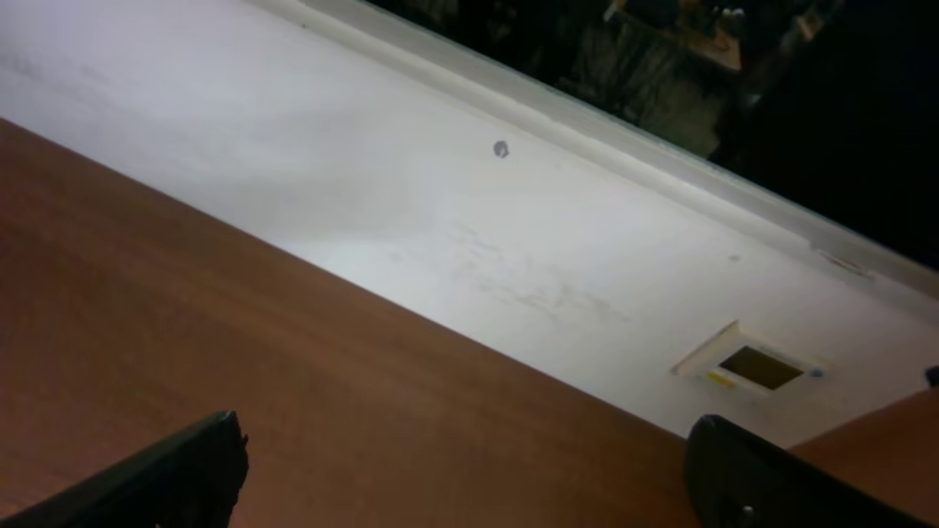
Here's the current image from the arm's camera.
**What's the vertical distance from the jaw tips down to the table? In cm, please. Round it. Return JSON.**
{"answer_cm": 52}

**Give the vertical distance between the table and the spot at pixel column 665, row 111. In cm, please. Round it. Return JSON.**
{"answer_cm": 42}

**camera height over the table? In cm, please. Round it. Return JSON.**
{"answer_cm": 61}

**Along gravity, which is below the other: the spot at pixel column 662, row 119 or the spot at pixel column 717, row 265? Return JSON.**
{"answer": "spot at pixel column 717, row 265"}

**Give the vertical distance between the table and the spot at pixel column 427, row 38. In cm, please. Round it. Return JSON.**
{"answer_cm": 39}

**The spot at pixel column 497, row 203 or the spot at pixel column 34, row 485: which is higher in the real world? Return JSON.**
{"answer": "spot at pixel column 497, row 203"}

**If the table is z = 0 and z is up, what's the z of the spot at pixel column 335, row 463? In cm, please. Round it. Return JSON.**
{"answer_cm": 0}

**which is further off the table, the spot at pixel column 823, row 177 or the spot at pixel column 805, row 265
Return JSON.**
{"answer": "spot at pixel column 823, row 177"}

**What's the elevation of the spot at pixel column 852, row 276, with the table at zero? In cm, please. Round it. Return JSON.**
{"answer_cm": 38}

